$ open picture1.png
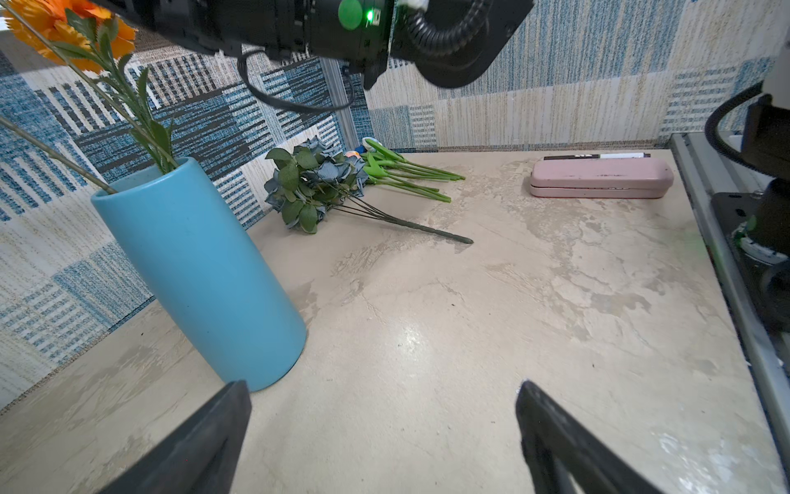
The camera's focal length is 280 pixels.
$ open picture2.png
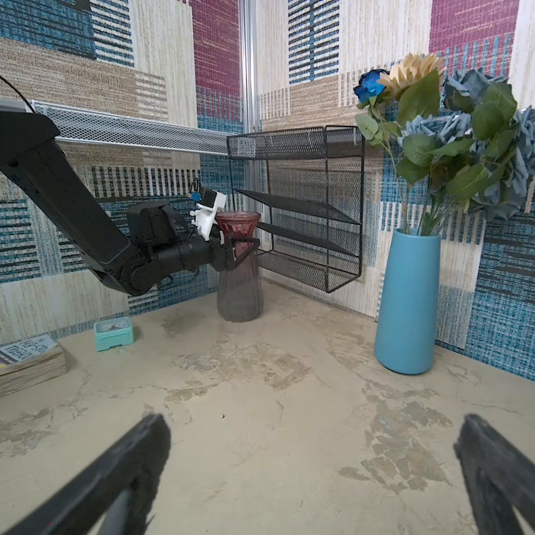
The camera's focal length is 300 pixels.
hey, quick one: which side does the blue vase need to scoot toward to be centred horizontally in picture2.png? left
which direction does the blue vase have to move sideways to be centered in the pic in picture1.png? right
